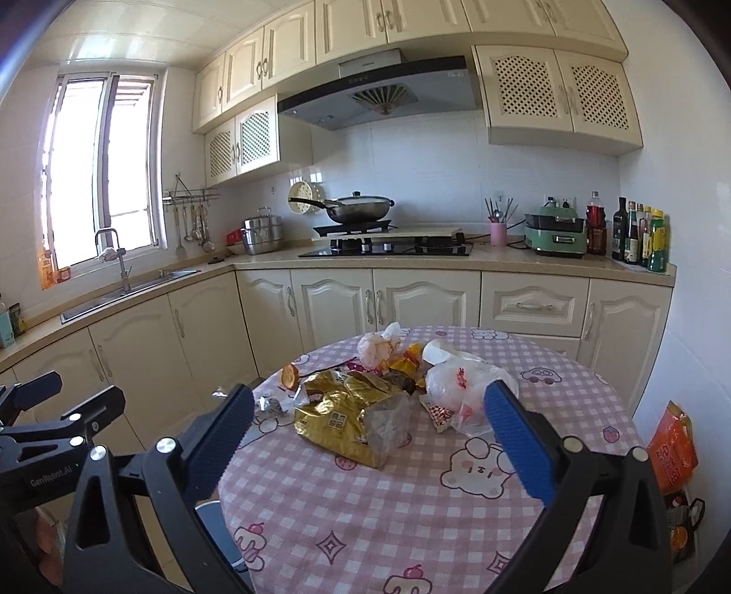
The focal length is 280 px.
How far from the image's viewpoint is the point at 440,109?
47.30 inches

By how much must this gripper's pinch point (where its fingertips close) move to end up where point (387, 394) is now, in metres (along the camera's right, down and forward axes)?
(0.020, 0.063, 0.176)

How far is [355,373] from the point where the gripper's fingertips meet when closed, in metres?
0.209

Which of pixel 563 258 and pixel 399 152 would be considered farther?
pixel 399 152

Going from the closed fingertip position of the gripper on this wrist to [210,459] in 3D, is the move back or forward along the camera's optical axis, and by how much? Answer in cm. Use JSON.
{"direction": "back", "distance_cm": 5.7}

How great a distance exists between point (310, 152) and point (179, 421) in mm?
1743

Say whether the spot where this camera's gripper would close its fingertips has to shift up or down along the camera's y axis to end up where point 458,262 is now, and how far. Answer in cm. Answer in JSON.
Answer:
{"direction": "up", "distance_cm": 18.3}

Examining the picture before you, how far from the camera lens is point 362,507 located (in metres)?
0.217

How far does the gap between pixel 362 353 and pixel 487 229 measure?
4.029 ft

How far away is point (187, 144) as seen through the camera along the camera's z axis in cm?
145.3

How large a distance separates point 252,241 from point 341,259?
0.872 metres

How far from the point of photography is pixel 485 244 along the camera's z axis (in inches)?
48.53

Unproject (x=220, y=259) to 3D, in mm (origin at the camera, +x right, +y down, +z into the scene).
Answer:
(-963, -300, 1647)

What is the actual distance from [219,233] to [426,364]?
1979mm

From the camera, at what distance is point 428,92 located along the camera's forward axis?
98.5 centimetres

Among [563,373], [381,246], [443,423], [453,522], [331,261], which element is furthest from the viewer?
[381,246]

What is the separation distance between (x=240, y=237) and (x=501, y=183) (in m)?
1.689

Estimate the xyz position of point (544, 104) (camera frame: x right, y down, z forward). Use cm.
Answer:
(73.7, -84.3, 77.6)

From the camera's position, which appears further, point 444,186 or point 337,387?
point 444,186

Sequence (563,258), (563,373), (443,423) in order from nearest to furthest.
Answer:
(443,423), (563,373), (563,258)

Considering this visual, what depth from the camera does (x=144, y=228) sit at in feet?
4.715

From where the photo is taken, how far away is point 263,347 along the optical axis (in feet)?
4.966

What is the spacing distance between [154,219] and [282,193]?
95.4 centimetres

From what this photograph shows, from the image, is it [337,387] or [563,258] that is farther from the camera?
[563,258]

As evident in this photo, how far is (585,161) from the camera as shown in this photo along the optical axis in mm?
991

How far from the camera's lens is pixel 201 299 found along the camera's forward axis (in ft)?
3.979

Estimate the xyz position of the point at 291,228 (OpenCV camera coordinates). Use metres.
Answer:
(-0.532, -0.533, 1.857)
